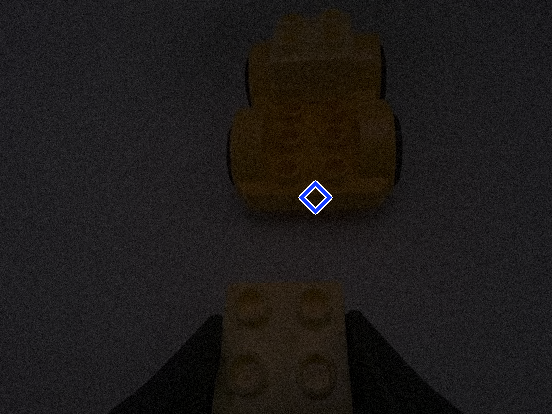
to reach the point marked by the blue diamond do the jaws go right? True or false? True
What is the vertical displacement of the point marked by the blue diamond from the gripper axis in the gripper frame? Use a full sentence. From the hand camera's perspective, the point marked by the blue diamond is offset from the gripper centerline by 2.7 centimetres up.
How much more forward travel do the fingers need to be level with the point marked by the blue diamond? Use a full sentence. Projected onto the approach axis, the distance from the fingertips to the point marked by the blue diamond comes to 3.4 centimetres.
